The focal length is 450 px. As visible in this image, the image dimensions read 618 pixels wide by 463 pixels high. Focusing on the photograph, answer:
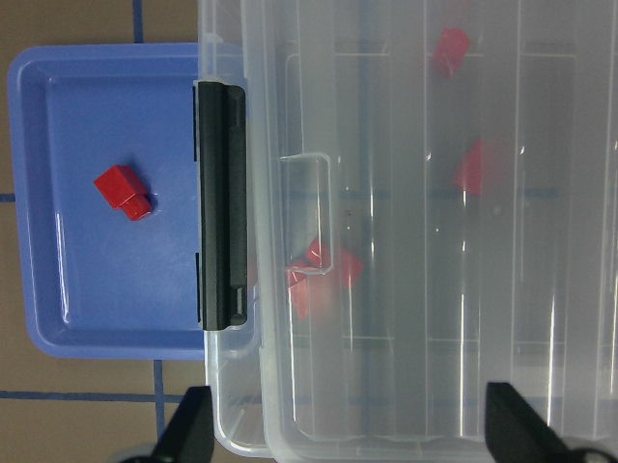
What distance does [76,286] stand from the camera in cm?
50.8

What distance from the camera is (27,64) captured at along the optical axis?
1.483 ft

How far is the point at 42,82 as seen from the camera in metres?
0.475

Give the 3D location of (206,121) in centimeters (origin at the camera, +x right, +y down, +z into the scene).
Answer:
(-7.2, -7.7, 30.6)

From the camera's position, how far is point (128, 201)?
467mm

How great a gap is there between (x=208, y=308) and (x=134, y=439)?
12.41 inches

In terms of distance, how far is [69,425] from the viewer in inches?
21.01

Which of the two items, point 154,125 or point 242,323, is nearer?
point 242,323

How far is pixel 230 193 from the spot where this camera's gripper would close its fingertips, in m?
0.195

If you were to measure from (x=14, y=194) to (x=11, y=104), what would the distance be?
9.2cm

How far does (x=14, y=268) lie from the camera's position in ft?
1.674

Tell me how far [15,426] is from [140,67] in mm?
451

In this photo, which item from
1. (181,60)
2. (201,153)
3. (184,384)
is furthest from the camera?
(184,384)

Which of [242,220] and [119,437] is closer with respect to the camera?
[242,220]

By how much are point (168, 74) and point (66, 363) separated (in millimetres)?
350

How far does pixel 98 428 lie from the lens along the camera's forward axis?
532 millimetres

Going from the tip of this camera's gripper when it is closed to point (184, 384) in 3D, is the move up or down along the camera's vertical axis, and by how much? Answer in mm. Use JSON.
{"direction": "down", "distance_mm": 117}

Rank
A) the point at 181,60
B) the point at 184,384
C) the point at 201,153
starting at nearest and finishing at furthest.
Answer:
the point at 201,153
the point at 181,60
the point at 184,384

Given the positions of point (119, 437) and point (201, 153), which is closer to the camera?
point (201, 153)

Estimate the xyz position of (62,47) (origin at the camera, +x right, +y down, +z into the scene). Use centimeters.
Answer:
(-25.3, -18.8, 45.2)

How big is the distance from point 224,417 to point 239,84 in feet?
0.796

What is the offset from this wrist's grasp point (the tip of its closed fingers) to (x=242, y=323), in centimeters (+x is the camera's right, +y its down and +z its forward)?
(-6.4, 1.0, 17.4)

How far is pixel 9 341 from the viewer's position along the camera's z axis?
52.3 cm

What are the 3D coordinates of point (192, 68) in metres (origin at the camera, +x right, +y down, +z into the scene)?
(-0.123, -0.171, 0.462)

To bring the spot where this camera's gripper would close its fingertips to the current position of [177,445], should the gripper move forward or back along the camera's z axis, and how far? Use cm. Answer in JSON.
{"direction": "back", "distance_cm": 4.9}

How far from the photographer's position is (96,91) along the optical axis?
18.87 inches

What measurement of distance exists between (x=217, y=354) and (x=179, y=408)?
0.202 m
